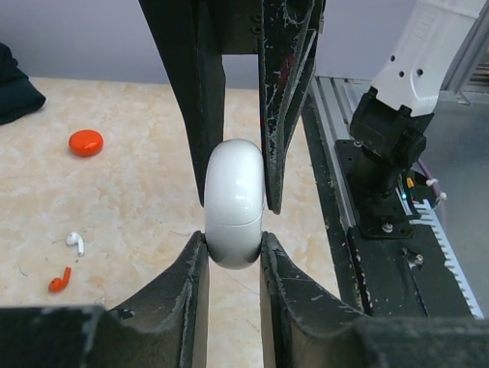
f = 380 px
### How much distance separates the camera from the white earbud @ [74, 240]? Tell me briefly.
It's about 440 mm away.

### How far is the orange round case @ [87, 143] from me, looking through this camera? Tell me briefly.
About 549 mm.

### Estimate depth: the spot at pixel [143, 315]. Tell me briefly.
Somewhere near 74 mm.

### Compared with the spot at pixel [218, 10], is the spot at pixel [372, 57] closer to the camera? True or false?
false

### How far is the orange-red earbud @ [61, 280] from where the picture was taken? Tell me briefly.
I'd say 401 mm.

